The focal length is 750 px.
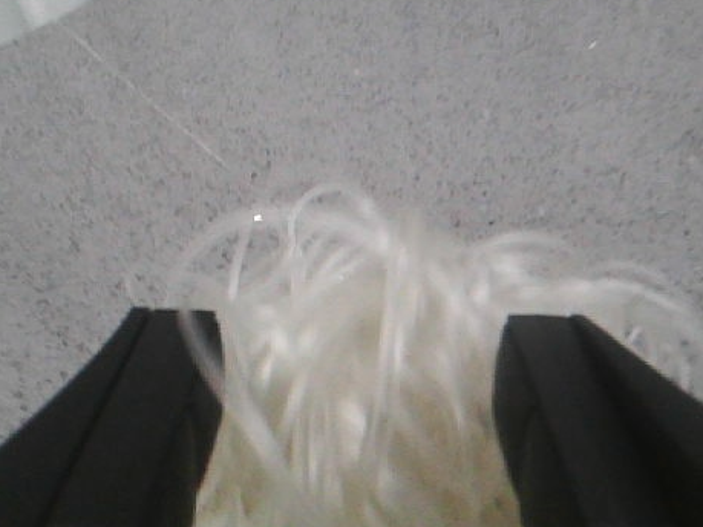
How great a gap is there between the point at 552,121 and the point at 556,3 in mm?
103

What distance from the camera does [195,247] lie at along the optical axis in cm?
32.8

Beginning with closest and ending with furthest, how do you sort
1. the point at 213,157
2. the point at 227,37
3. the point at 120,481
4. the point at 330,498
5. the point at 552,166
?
the point at 120,481 → the point at 330,498 → the point at 552,166 → the point at 213,157 → the point at 227,37

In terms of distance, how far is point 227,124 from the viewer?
380mm

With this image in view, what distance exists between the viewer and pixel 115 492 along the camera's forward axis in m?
0.079

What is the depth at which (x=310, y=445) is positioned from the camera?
22.0 centimetres

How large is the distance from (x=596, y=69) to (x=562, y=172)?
7.7 centimetres

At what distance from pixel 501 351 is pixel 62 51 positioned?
40.8 centimetres

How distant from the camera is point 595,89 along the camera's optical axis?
0.362m

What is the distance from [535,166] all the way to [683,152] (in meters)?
0.065

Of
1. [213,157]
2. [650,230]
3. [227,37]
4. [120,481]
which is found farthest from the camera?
[227,37]

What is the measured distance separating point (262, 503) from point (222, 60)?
10.90 inches

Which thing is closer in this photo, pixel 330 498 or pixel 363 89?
pixel 330 498

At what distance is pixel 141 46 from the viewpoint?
0.437 meters

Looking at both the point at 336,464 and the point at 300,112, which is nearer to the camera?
the point at 336,464

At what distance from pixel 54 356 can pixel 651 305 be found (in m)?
0.228

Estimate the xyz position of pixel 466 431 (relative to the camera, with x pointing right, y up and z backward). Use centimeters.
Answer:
(3.3, -4.8, -22.2)

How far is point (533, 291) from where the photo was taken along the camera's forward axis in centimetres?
28.7

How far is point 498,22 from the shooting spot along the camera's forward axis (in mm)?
409

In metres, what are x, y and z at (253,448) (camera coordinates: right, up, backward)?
(-0.028, -0.052, -0.221)

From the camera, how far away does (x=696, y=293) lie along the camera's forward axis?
0.922 feet

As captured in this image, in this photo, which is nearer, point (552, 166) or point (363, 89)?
point (552, 166)

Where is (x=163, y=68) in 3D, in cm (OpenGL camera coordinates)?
(-10.7, 11.0, -41.9)
